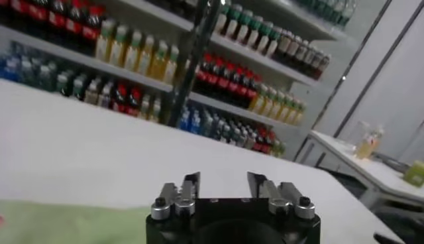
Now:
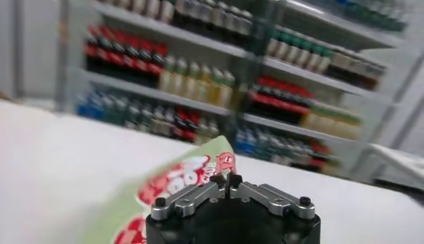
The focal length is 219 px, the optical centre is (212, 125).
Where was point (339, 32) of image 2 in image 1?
[290, 18]
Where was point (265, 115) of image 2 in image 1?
[212, 96]
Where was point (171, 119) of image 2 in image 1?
[108, 92]
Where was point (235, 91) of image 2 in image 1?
[181, 67]
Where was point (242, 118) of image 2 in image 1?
[188, 97]
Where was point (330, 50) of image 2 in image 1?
[279, 34]
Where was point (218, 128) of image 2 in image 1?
[161, 106]
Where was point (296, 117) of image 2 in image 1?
[244, 100]
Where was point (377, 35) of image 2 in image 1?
[323, 25]
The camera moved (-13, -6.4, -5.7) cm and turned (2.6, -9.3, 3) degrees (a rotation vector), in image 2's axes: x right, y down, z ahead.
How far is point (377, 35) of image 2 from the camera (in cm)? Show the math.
Same point in image 1: (323, 25)
Lens distortion: small
Without the rotation = (323, 25) rotated by (-2.6, 9.3, -3) degrees = (363, 20)
Parallax in y = 20 - 35 = -15 px
Pixels from centre = 20 - 125 = -105 px
Depth = (focal length · move down - pixels from centre · move ahead) / parallax = (219 · (-6.4) - (-105) · (-5.7)) / (-15) = (-1401.6 - 598.5) / (-15) = -2000.1 / (-15) = 133.3 cm
